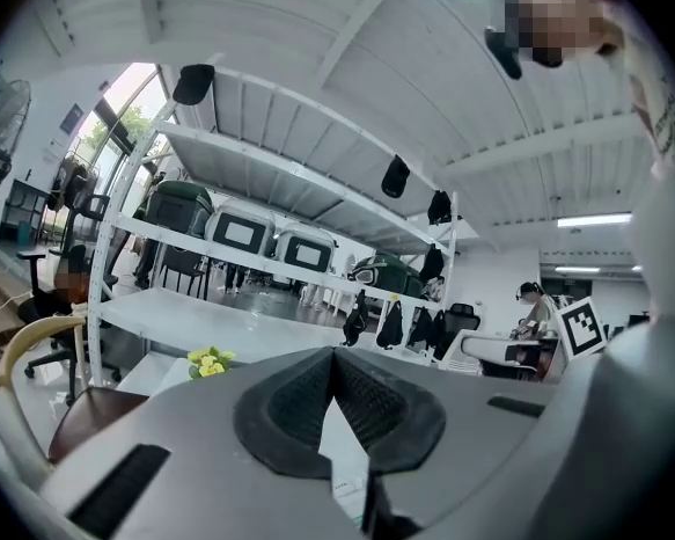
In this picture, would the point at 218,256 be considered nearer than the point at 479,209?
Yes

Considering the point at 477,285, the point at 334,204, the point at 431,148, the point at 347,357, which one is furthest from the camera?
the point at 477,285

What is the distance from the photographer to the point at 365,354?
104 mm

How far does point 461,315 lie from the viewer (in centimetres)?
202.7

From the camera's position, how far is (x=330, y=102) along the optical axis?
127.5 centimetres

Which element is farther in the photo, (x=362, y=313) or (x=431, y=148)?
(x=431, y=148)

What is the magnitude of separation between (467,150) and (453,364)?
92.20 inches

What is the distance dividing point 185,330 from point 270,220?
618 mm

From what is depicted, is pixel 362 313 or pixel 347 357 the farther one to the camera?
pixel 362 313

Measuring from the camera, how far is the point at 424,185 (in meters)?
1.126

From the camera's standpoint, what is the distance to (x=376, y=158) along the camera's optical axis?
0.996 m

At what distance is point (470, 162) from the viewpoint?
1676 mm

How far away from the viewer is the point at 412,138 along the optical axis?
171.3cm

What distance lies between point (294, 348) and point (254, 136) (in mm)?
1412

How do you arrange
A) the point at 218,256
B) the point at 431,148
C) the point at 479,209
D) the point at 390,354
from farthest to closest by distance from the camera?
the point at 479,209 > the point at 431,148 > the point at 390,354 > the point at 218,256

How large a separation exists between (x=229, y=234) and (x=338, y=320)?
3.311m

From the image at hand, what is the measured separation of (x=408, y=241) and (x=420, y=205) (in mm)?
444

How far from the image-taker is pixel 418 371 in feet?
0.242

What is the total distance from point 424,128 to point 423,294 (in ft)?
5.996

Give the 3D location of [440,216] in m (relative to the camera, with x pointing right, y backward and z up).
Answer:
(0.713, -1.083, 0.366)

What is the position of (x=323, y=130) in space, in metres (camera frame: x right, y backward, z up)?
(-0.075, -0.858, 0.824)

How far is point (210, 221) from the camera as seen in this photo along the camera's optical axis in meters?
0.670

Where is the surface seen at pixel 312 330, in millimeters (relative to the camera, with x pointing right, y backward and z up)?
(-178, -1197, -433)
